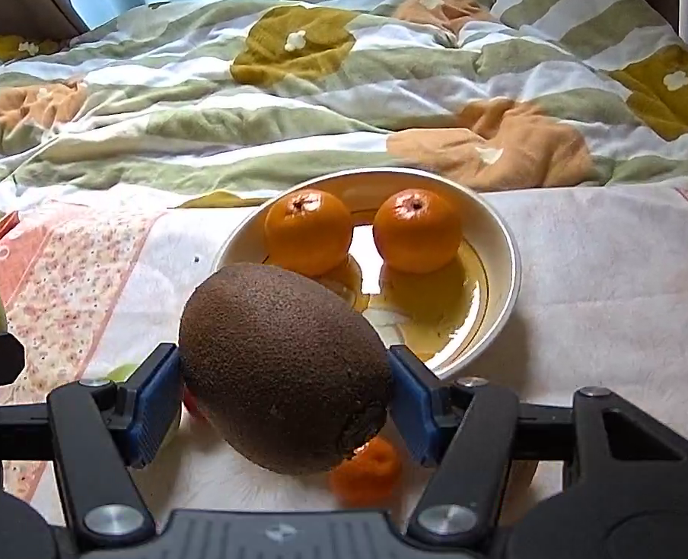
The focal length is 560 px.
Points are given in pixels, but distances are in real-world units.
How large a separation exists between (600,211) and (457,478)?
39.3cm

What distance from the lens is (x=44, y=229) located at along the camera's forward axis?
0.503 metres

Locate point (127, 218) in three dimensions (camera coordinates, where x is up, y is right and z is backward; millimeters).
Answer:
(56, -203, -505)

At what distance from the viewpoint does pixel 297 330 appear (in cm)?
12.4

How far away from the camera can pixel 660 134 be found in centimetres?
73.2

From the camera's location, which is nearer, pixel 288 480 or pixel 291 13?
pixel 288 480

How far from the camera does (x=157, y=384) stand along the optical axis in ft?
0.375

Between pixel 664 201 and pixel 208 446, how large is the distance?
0.377 m

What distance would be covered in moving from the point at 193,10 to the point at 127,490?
1349mm

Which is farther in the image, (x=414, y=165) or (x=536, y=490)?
(x=414, y=165)

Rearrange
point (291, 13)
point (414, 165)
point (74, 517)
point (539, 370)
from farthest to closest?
point (291, 13)
point (414, 165)
point (539, 370)
point (74, 517)

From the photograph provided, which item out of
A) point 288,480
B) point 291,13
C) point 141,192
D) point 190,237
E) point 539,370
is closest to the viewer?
point 288,480

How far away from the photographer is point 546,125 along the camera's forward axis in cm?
75.5

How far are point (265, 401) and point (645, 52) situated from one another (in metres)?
1.027

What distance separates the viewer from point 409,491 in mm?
291

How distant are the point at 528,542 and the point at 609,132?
2.653 feet

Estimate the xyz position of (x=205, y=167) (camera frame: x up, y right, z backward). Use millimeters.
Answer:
(177, -219, -871)

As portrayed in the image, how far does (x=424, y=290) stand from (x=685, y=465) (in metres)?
0.311

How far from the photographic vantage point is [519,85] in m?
0.837

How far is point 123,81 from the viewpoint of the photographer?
42.09 inches

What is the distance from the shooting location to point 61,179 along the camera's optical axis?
0.933 meters

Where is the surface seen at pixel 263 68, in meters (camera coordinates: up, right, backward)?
(0.393, -0.146, -1.003)

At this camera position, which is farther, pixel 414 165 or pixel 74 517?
pixel 414 165
